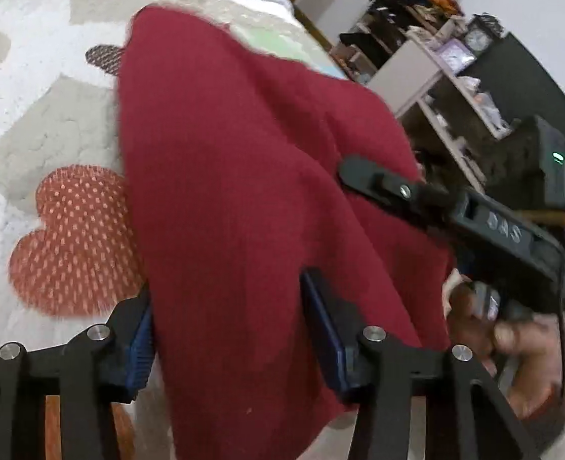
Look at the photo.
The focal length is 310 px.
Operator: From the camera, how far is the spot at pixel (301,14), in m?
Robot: about 2.537 metres
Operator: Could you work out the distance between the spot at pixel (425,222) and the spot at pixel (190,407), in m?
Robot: about 0.138 metres
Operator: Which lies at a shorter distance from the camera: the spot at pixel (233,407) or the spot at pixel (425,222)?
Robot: the spot at pixel (233,407)
